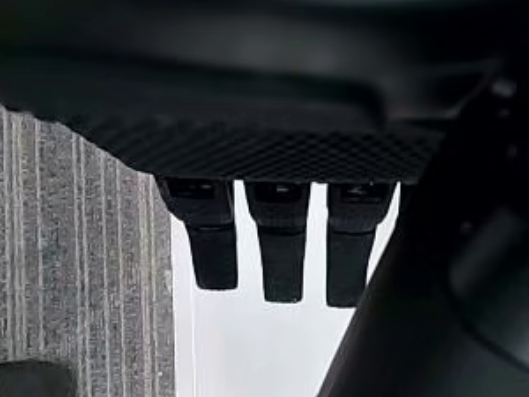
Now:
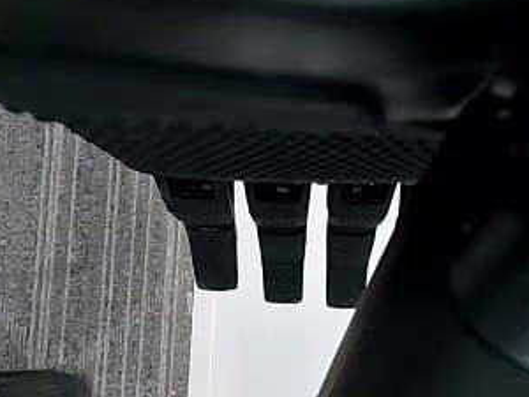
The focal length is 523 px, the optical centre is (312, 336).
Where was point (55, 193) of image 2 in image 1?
[19, 178]
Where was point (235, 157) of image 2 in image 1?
on the gripper
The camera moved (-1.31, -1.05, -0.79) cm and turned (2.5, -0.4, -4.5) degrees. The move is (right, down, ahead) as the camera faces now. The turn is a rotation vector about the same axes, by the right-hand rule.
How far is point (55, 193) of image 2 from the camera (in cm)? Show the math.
Same point in image 1: (19, 178)
Lens distortion: small
Without the rotation = (19, 178) rotated by (-2.5, 0.4, 4.5) degrees = (40, 181)
Disparity in x = 40 - 55 = -15 px
Pixels from centre = 40 - 312 = -272 px
Depth = (focal length × move right - pixels from centre × move ahead) / disparity = (523 × (-1.31) - (-272) × (-0.79)) / (-15) = (-685.13 - 214.88) / (-15) = -900.01 / (-15) = 60.0 cm
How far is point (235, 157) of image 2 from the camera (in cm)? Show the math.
Same point in image 1: it moves with the camera, so can't triangulate
Depth by eye ≈ 7.6 cm
